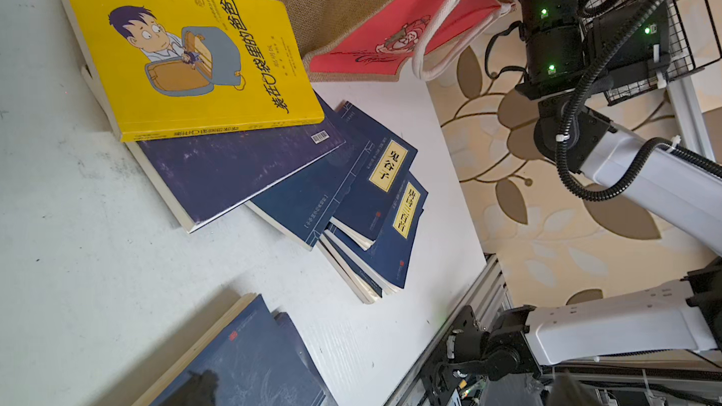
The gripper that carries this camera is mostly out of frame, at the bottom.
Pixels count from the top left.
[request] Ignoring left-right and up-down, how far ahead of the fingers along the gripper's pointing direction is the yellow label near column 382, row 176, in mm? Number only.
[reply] 364
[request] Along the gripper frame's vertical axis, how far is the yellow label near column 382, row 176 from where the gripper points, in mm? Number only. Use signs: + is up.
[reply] -92
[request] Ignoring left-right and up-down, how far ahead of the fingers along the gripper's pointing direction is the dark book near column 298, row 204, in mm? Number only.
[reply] 265
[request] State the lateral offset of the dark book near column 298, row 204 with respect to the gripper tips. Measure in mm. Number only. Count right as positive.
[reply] -92
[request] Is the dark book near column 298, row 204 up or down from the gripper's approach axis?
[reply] down
